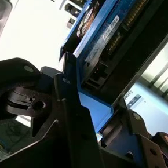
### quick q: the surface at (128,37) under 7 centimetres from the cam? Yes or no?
no

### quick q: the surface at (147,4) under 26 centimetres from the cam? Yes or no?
yes

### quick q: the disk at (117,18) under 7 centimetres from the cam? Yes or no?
no

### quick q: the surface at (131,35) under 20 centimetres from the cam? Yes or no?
yes

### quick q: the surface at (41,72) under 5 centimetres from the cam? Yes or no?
no

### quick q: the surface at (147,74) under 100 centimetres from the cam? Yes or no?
yes

